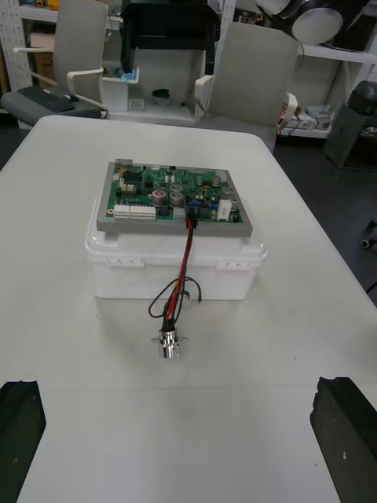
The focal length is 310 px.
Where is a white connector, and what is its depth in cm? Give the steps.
Pixel: (133, 212)
Opposite edges: (129, 212), (155, 212)
Apparent size = 155 - 129 = 26 px
Actual size ≈ 3.1 cm
Depth = focal length · actual size / apparent size = 310 · 3.1 / 26 = 37.0 cm
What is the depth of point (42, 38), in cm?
207.6
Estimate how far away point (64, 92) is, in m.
1.773
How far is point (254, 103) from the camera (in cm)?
181.2
